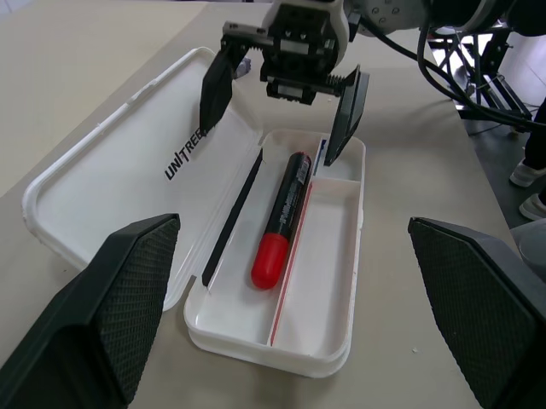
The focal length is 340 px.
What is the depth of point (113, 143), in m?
0.177
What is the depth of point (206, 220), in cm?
22.3
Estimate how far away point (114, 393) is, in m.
0.063
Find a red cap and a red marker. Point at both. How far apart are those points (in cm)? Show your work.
Red cap: at (268, 266), depth ≈ 20.3 cm
Red marker: at (274, 247), depth ≈ 21.3 cm
Difference in the image plane ≈ 1.1 cm
Depth difference = 21.3 - 20.3 = 1.0 cm
Straight-line distance = sqrt(difference in the image plane^2 + depth difference^2) = sqrt(1.1^2 + 1.0^2) = 1.5 cm
